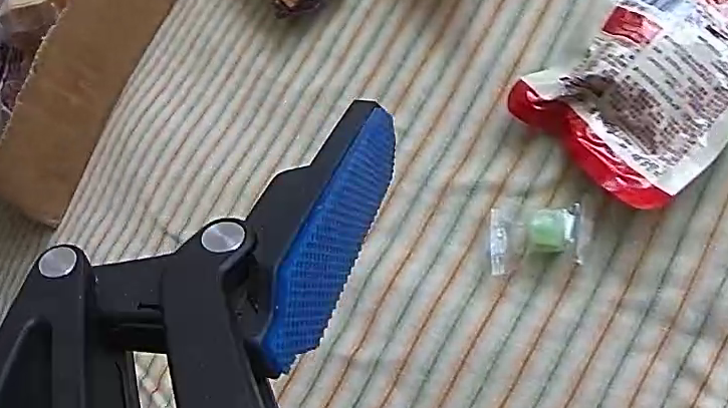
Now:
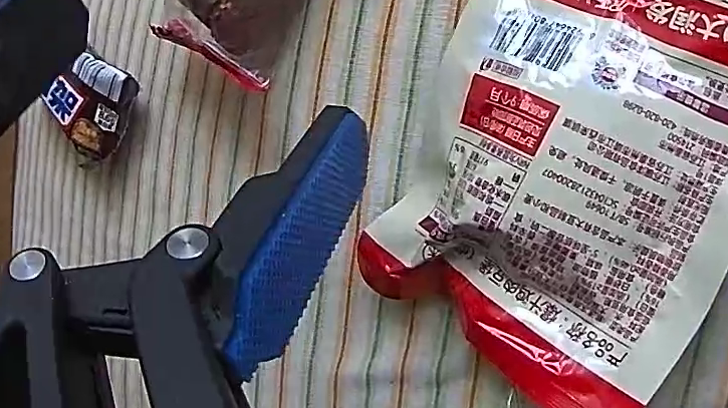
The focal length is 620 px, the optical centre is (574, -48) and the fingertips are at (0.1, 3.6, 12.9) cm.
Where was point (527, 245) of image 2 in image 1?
[627, 94]
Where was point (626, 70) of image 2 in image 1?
[701, 22]
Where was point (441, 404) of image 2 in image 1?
[524, 207]
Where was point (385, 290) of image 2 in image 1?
[522, 114]
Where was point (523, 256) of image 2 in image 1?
[622, 101]
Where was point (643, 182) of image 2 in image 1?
[697, 79]
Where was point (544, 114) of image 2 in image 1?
[654, 30]
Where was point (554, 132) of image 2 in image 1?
[658, 40]
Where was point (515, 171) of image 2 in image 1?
[632, 53]
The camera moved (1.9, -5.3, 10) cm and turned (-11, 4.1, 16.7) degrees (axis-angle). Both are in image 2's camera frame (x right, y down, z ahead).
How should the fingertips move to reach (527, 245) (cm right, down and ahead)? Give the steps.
Same point in image 1: (627, 94)
Lens distortion: too large to triangulate
Depth by eye ≈ 10.9 cm
Right of the camera ≈ -0.9 cm
Down from the camera ≈ 5.6 cm
Offset = (right, down, depth) − fingertips = (-0.9, 5.6, 10.9) − (0.1, 3.6, 12.9) = (-1.0, 2.0, -2.0) cm
Would closing now pinch that exact spot? maybe
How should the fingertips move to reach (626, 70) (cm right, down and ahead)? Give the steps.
Same point in image 1: (701, 22)
Lens distortion: small
Without the rotation = (701, 22) rotated by (11, -4.1, -16.7) degrees = (653, -129)
Disparity in y = -129 − 70 = -199 px
Pixels from centre = -129 − (-48) = -81 px
Depth = (focal length × move down − pixels from centre × move ahead) / disparity = (620 × (-5.3) − (-81) × 10) / (-199) = (-3286 − (-810)) / (-199) = -2476 / (-199) = 12.4 cm
Right of the camera = (x − centre x) × depth / focal length = (626 − 574) × 12.4 / 620 = 1.0 cm
Down from the camera = (y − centre y) × depth / focal length = (70 − (-48)) × 12.4 / 620 = 2.4 cm
Offset = (right, down, depth) − fingertips = (1.0, 2.4, 12.4) − (0.1, 3.6, 12.9) = (0.9, -1.2, -0.5) cm
Would closing now pinch that exact spot? maybe
